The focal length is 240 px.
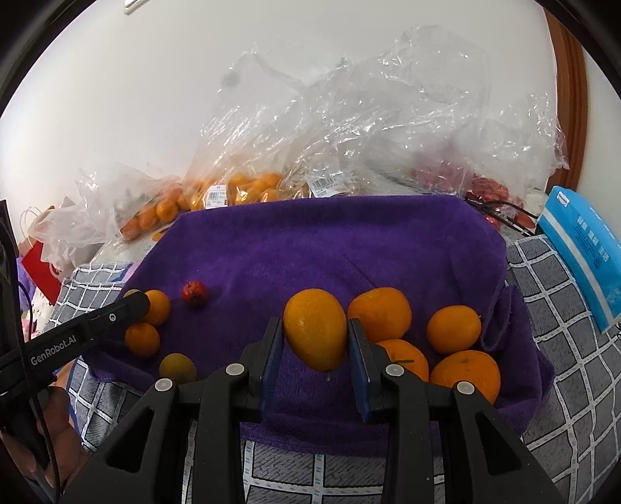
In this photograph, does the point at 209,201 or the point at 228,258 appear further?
the point at 209,201

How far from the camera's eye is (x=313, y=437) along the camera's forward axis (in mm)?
89

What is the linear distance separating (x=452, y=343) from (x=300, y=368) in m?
0.10

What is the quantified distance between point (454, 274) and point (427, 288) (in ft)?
0.10

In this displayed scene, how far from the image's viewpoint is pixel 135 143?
13.59 inches

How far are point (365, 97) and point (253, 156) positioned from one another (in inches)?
6.75

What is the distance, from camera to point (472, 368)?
0.09 metres

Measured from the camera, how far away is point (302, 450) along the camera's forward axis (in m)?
0.10

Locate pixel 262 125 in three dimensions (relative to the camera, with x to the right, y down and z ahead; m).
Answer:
(-0.072, -0.189, 0.280)

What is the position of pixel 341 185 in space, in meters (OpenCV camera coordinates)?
(0.029, -0.087, 0.252)

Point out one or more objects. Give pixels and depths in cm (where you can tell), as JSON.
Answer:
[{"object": "red fruit", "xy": [194, 293], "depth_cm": 18.6}, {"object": "blue packet", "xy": [581, 247]}, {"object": "purple towel", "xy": [330, 247], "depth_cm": 22.5}]

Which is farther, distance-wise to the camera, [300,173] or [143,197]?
[143,197]

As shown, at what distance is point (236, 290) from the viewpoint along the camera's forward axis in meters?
0.20

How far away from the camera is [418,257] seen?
7.90 inches

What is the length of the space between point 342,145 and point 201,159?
8.73 inches

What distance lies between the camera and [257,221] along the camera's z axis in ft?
0.83

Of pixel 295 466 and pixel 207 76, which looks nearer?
pixel 295 466

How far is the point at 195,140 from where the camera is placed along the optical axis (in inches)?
13.62
